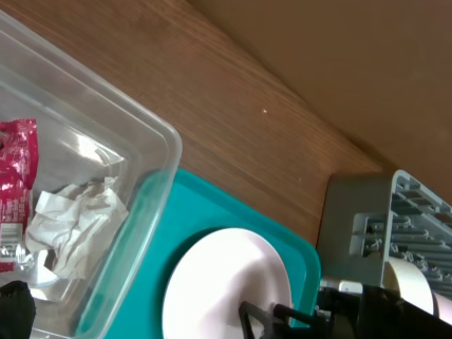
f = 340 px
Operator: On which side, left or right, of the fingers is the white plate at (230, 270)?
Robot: right
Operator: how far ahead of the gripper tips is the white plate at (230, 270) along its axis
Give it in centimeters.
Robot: 25.8
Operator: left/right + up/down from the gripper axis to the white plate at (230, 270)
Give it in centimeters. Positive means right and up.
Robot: 4.1, -21.5
